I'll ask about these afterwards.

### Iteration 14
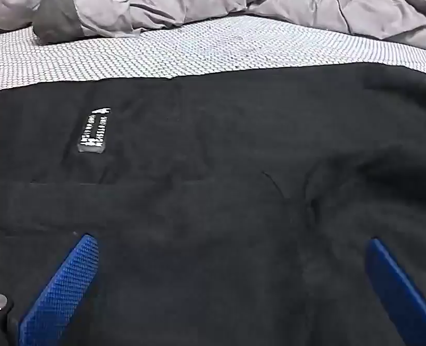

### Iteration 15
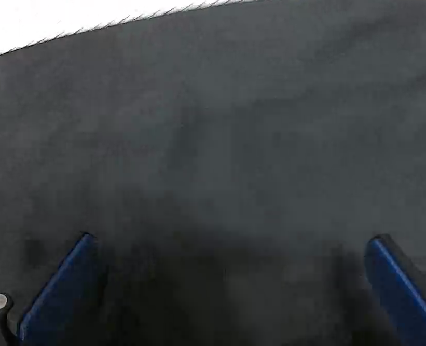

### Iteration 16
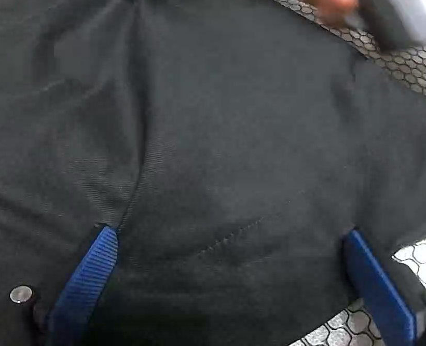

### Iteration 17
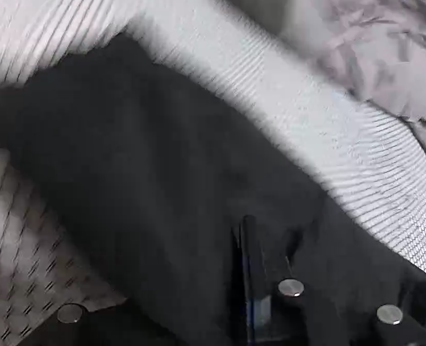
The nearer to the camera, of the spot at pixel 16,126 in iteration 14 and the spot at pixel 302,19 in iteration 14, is the spot at pixel 16,126 in iteration 14.
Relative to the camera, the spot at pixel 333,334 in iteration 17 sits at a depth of 0.065 m.
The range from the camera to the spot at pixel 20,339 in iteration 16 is 0.059 m.
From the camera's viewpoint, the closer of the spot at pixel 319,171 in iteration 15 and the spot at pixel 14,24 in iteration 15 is the spot at pixel 319,171 in iteration 15.
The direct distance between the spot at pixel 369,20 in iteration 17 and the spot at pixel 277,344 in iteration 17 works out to 0.629 m.
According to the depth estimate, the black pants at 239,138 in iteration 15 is 0.172 m from the camera.
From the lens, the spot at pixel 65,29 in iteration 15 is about 0.260 m away.
